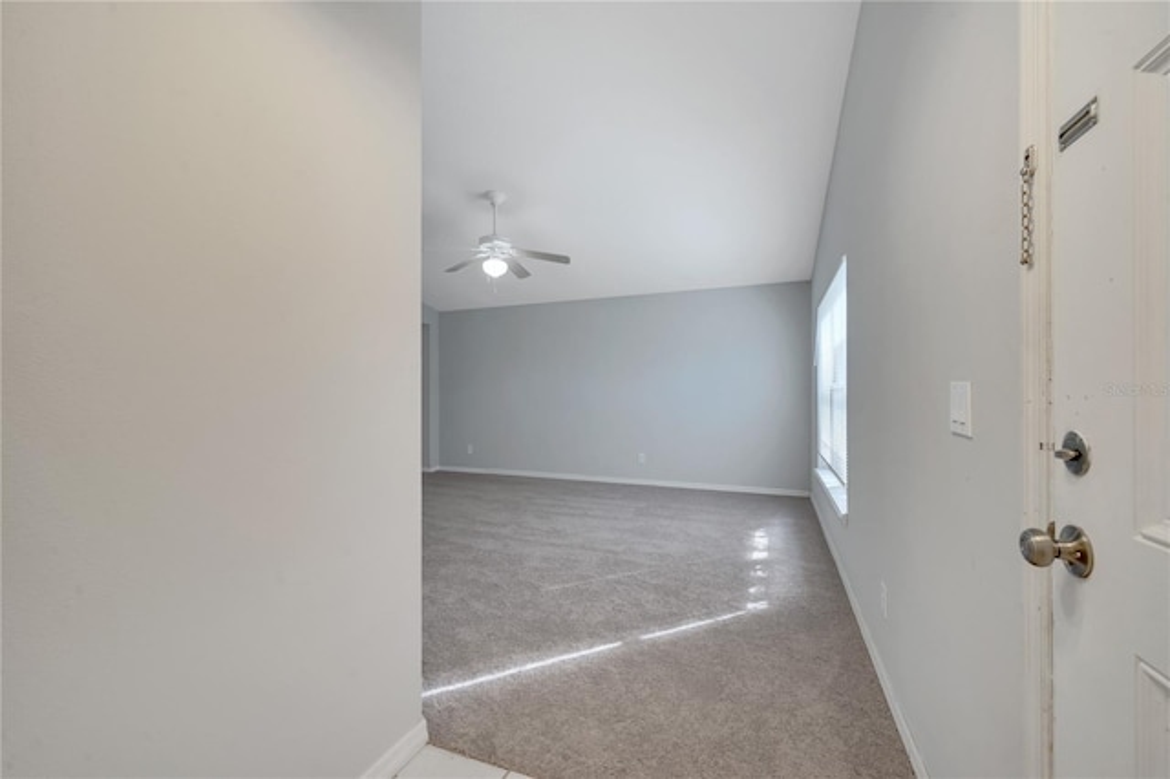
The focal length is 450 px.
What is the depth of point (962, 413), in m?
1.000
